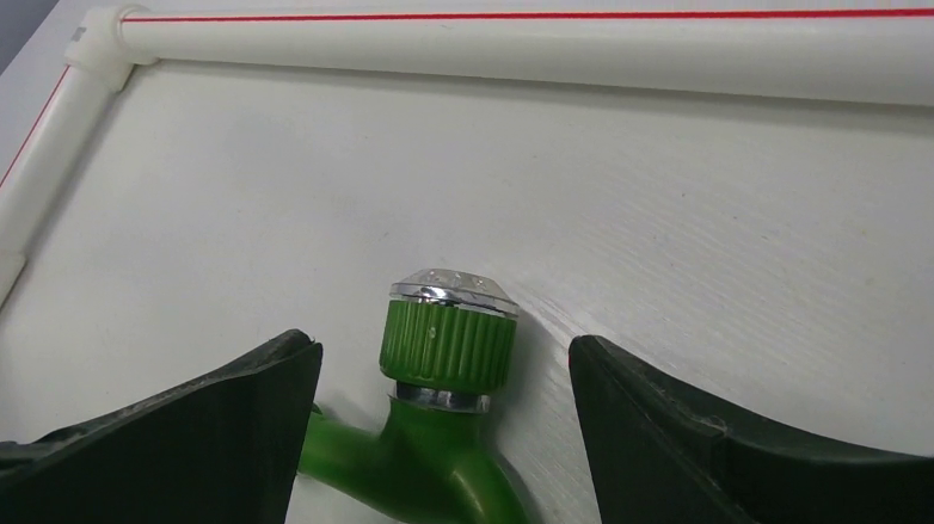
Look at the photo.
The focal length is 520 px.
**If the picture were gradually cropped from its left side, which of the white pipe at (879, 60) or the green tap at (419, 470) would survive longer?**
the white pipe

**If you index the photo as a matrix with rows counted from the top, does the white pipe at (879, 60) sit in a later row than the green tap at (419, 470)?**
no

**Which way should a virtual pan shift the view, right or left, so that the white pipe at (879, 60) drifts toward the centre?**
right

